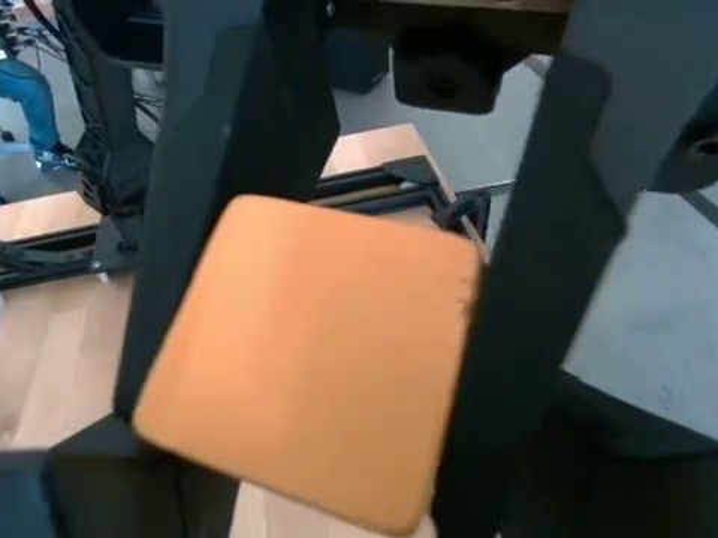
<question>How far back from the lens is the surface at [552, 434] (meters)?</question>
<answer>0.070 meters</answer>
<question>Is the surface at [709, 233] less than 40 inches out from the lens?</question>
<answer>no</answer>
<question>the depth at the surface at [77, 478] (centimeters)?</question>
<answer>3.5 centimeters</answer>
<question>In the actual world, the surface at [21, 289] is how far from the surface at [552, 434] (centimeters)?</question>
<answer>68.0 centimeters</answer>
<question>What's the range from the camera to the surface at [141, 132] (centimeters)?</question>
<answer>54.5 centimeters</answer>
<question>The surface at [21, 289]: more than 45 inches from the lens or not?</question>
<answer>no</answer>
